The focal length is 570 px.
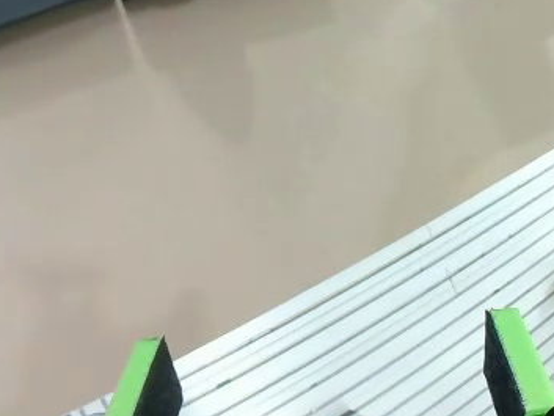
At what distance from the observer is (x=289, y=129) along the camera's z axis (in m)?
0.59

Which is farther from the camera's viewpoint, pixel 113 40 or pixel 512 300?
pixel 512 300

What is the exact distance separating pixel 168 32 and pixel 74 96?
117 millimetres

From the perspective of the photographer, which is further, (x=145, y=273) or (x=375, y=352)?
(x=375, y=352)

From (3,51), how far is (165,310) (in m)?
0.30

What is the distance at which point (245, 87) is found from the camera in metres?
0.58

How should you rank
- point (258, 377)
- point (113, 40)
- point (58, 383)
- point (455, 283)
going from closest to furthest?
point (58, 383), point (113, 40), point (258, 377), point (455, 283)

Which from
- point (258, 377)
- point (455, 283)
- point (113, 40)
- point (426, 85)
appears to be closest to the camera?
point (113, 40)

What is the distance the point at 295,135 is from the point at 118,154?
18.2 cm

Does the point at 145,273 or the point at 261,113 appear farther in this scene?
the point at 261,113

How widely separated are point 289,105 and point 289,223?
123 millimetres

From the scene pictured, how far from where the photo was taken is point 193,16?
22.27 inches

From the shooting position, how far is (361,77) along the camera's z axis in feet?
2.02

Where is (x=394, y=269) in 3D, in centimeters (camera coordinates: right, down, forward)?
(15.8, 8.4, 75.7)

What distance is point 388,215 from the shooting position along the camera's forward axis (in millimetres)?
609

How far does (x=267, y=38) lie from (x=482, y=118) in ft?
0.92

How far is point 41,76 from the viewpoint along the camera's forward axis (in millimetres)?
517

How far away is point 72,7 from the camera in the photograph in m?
0.53

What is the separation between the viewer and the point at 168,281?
53.7 cm

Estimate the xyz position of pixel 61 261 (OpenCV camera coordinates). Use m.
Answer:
(-0.202, 0.051, 0.509)

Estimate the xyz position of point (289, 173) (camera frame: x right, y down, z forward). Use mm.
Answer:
(13, -35, 581)

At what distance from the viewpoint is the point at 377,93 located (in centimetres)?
62.0

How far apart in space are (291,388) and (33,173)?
1.339 ft
